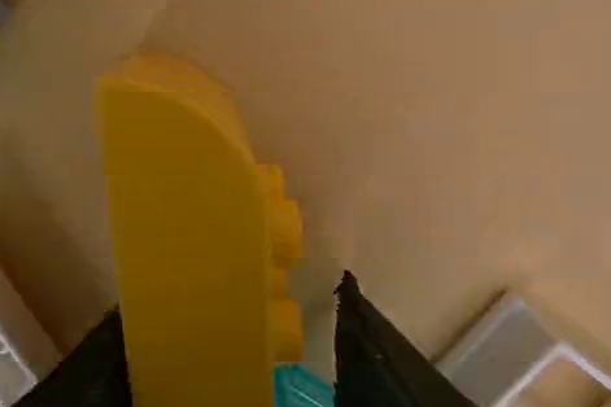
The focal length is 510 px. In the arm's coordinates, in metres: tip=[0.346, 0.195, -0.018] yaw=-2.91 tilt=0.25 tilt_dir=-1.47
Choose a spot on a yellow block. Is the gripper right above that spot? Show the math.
Yellow block: at (182, 249)
Spot straight below the gripper: (242, 322)
Offset right in the image ~ -0.009 m
Offset up in the image ~ 0.025 m
Image right, in the arm's axes = (cos(yaw), sin(yaw)) = (cos(-2.91), sin(-2.91)) = (-0.973, -0.230)
Image up, in the arm's axes = (-sin(yaw), cos(yaw)) = (0.230, -0.973)
Move = offset right * image right + offset up * image up = -0.009 * (-0.973, -0.230) + 0.025 * (0.230, -0.973) = (0.015, -0.022) m
Goal = tip + move = (0.346, 0.195) + (0.015, -0.022) = (0.361, 0.173) m
Length of the move = sqrt(0.015**2 + (-0.022)**2) = 0.027 m
Lined up (within 0.02 m)? 0.027 >= 0.02, so no
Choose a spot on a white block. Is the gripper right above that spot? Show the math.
White block: at (3, 290)
Spot straight below the gripper: (242, 322)
Offset right in the image ~ -0.044 m
Offset up in the image ~ 0.007 m
Image right, in the arm's axes = (cos(yaw), sin(yaw)) = (cos(-2.91), sin(-2.91)) = (-0.973, -0.230)
Image up, in the arm's axes = (-sin(yaw), cos(yaw)) = (0.230, -0.973)
Move = offset right * image right + offset up * image up = -0.044 * (-0.973, -0.230) + 0.007 * (0.230, -0.973) = (0.044, 0.003) m
Goal = tip + move = (0.346, 0.195) + (0.044, 0.003) = (0.390, 0.198) m
Length of the move = sqrt(0.044**2 + 0.003**2) = 0.044 m
Lined up (within 0.02 m)? 0.044 >= 0.02, so no
